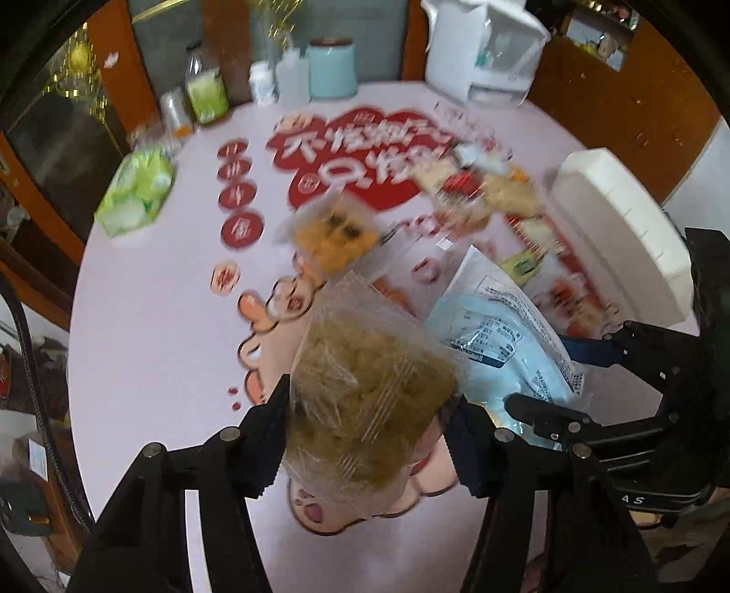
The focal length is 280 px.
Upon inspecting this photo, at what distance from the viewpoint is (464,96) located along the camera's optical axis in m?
0.443

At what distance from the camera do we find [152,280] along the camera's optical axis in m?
0.272

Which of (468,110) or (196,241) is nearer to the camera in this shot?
(196,241)

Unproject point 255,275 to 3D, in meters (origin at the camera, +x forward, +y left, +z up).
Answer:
(0.280, 0.113, 0.036)

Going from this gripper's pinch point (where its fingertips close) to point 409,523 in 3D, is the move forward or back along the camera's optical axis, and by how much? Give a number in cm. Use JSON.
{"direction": "forward", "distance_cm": 5.9}

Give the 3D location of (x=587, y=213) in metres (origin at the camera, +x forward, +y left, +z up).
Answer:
(0.302, -0.336, 0.143)

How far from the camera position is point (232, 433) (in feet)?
0.241

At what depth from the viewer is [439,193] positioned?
1.035ft

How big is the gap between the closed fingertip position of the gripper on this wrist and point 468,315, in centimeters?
6.2

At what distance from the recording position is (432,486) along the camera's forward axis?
204 mm

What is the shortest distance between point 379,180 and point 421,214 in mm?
78

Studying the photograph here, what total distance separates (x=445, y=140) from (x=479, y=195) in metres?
0.184

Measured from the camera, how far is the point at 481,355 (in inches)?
5.38

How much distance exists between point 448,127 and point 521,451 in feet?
1.756

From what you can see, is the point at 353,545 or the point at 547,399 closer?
the point at 547,399

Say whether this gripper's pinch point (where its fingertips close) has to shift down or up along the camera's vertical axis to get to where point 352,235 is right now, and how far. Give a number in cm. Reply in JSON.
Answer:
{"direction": "up", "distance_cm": 10.4}

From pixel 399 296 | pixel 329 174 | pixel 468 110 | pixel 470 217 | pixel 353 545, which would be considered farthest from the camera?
pixel 468 110

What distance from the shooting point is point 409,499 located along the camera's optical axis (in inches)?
7.84

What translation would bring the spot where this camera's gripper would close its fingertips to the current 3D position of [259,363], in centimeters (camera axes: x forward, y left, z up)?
(11.2, 9.4, -1.5)

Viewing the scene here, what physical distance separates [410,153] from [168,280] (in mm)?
380

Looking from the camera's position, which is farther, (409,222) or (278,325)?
(409,222)

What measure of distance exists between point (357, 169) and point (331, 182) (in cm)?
4.5

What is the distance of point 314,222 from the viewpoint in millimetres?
262

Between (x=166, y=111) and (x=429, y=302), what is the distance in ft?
1.867

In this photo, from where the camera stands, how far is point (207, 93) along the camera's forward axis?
1.105ft

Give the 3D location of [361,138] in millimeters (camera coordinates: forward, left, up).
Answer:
(389, 3, 272)

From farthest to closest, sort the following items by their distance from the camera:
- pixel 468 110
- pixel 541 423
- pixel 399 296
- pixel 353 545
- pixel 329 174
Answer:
pixel 468 110
pixel 329 174
pixel 399 296
pixel 353 545
pixel 541 423
